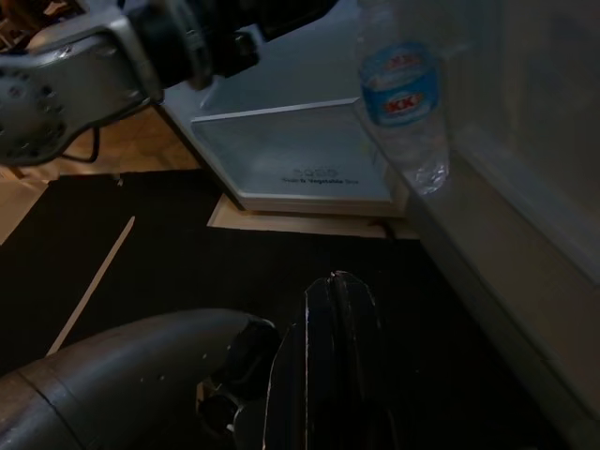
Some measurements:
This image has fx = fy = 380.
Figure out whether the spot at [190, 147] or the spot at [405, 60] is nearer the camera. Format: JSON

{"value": "spot at [405, 60]"}

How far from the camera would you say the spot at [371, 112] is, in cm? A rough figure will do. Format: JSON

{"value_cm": 29}

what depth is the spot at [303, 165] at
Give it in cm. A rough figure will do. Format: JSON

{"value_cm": 69}

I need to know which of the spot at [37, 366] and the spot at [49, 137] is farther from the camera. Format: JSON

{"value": "spot at [37, 366]"}

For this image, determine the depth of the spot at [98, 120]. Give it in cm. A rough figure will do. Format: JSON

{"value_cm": 23}

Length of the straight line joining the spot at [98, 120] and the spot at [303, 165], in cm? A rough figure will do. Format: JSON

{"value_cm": 48}

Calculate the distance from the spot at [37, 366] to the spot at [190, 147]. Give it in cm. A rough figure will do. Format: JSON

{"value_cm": 54}

